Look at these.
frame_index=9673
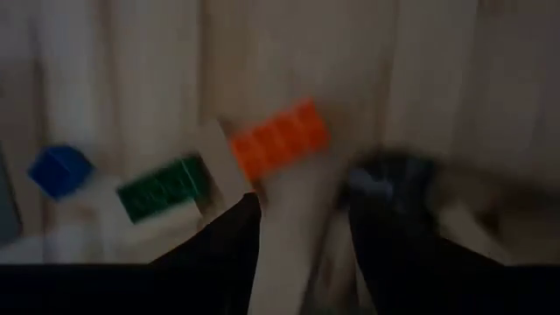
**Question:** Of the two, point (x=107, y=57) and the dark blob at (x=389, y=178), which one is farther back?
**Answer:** Point (x=107, y=57)

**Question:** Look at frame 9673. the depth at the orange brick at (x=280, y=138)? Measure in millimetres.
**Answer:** Approx. 190mm

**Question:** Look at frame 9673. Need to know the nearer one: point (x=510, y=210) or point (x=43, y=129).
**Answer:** Point (x=510, y=210)

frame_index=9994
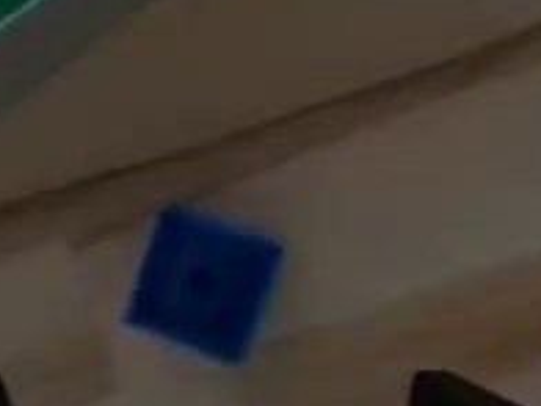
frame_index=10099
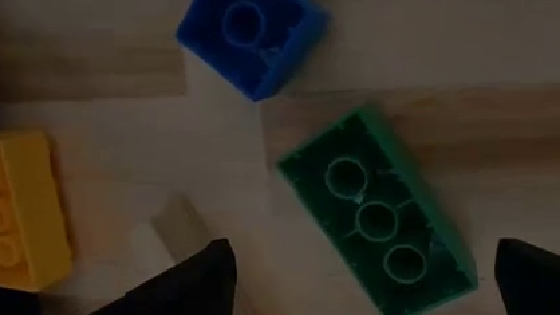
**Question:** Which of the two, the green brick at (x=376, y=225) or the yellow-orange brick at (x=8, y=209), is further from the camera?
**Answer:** The yellow-orange brick

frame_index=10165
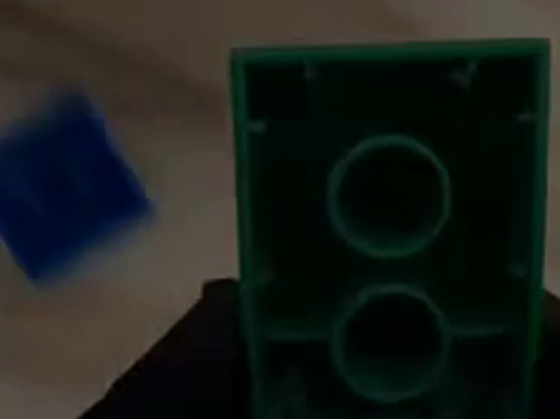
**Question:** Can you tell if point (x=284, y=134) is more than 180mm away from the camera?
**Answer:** No

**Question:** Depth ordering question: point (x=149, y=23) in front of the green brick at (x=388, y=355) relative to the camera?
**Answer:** No

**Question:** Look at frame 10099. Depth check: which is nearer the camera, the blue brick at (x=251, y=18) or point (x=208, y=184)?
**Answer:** The blue brick at (x=251, y=18)

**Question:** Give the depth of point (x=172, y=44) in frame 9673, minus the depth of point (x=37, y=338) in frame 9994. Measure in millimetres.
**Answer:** -36mm

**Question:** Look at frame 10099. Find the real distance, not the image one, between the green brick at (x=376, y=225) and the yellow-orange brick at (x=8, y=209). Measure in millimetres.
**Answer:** Approx. 153mm

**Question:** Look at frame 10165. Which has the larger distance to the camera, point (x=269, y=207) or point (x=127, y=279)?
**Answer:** Point (x=127, y=279)

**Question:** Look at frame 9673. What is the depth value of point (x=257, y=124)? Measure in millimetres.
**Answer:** Approx. 212mm

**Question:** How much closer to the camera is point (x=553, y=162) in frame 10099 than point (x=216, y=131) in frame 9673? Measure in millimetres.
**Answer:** 81mm

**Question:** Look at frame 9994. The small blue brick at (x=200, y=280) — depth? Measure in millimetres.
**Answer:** Approx. 223mm

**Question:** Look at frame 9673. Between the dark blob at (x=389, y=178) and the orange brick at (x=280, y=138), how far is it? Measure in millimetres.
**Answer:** Approx. 78mm

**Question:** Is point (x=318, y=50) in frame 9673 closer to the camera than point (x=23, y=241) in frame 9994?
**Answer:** Yes

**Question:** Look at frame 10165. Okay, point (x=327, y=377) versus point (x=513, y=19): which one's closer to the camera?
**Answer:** Point (x=327, y=377)

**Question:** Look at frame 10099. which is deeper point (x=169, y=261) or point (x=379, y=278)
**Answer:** Point (x=169, y=261)

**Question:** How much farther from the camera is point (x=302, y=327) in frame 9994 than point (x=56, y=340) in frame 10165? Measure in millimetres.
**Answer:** 34mm

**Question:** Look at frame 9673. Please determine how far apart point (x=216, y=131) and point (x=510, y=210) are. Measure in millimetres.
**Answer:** Approx. 197mm

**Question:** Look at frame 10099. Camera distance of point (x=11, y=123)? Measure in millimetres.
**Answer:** Approx. 201mm

